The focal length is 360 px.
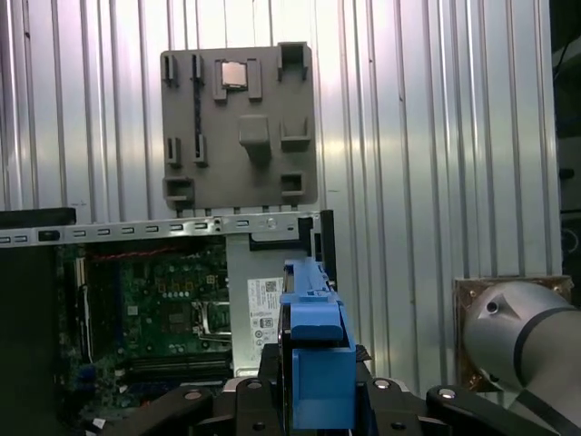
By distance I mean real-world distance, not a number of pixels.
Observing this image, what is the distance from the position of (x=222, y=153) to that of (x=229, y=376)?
298 millimetres

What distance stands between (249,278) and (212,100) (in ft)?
0.902

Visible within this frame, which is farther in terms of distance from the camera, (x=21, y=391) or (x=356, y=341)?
(x=356, y=341)

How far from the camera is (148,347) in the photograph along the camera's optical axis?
48.0 cm

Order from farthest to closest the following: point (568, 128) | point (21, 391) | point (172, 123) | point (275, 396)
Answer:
point (568, 128) → point (172, 123) → point (21, 391) → point (275, 396)

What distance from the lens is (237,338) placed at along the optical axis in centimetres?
34.3

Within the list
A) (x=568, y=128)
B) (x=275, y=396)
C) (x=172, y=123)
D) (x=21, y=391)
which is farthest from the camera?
(x=568, y=128)

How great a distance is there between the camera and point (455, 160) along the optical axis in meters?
0.508

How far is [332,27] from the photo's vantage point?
19.87 inches

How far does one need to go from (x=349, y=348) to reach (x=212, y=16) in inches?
20.42

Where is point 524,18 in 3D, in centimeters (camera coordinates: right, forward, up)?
(33.8, 51.1, 29.2)

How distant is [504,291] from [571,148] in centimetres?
75.2

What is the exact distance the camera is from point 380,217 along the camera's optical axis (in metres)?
0.509

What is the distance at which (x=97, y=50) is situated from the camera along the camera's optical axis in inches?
19.68

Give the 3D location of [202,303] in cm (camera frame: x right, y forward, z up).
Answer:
(-11.4, 47.9, -10.8)

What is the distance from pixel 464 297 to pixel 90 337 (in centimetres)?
48.2

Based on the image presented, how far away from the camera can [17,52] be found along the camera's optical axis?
0.496 m

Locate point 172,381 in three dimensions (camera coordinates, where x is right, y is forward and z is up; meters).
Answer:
(-0.152, 0.471, -0.210)

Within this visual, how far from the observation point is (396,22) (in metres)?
0.507

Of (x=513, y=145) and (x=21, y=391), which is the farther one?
(x=513, y=145)

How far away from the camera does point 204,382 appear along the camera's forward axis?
470 mm

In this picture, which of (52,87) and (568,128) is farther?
(568,128)

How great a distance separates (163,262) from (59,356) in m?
0.187
